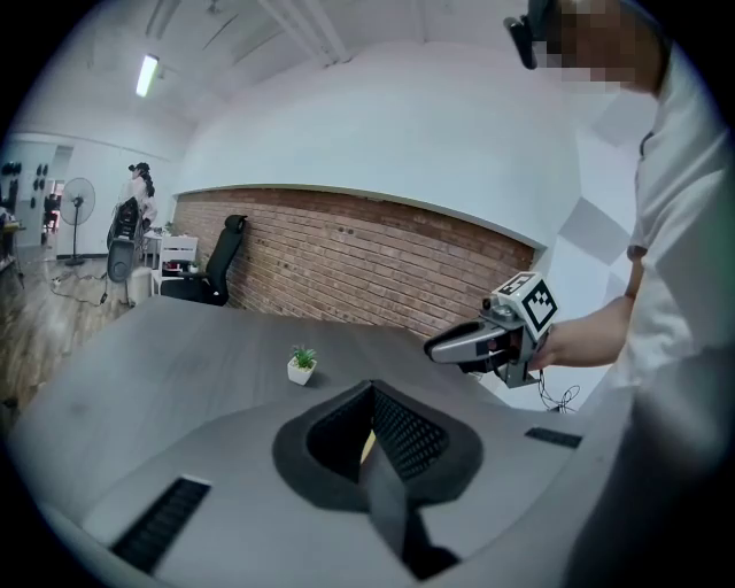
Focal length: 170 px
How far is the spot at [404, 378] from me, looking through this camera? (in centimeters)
50.2 centimetres
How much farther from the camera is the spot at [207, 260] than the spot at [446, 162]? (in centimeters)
100.8 centimetres
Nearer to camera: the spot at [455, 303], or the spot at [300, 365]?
The spot at [300, 365]
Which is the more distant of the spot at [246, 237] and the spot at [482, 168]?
The spot at [246, 237]
